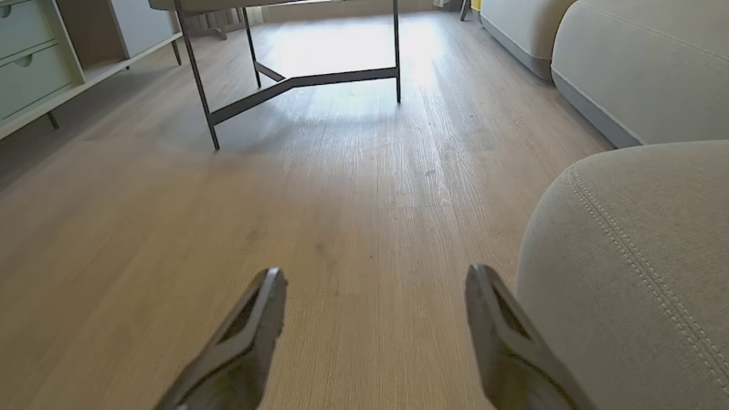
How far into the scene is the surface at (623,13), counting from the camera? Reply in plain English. Around 1.105 m.
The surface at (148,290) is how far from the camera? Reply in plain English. The surface at (148,290) sits about 0.912 m away.
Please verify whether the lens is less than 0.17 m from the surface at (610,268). no
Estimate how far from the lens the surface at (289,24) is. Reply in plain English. 3.169 m, roughly.
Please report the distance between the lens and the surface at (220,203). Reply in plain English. Its depth is about 1.182 m.
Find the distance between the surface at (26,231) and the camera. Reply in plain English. Close to 1.164 m.
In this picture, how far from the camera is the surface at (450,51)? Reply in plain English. The depth is 2.200 m.
